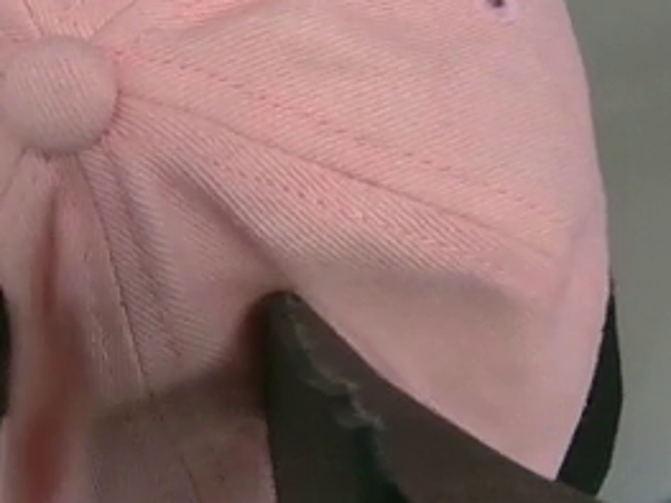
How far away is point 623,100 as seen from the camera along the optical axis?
0.460 m

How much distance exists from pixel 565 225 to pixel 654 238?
325mm

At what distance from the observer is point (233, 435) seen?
0.149m

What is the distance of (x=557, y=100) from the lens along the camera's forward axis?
0.168 m

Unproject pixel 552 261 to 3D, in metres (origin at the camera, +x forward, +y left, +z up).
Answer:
(0.156, -0.032, -0.001)

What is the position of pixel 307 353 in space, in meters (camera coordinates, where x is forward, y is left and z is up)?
(0.118, 0.004, -0.012)

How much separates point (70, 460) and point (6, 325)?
0.023 meters

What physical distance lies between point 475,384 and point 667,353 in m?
0.348

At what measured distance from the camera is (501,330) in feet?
0.507

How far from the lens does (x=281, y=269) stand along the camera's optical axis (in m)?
0.141

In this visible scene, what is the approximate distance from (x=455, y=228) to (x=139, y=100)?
4.9cm

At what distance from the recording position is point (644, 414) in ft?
1.644

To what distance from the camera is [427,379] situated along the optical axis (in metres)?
0.154

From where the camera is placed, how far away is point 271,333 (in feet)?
0.461

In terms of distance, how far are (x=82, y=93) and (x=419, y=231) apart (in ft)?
0.167

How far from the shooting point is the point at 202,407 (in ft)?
0.478

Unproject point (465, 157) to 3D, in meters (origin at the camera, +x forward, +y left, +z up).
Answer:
(0.151, -0.019, 0.014)
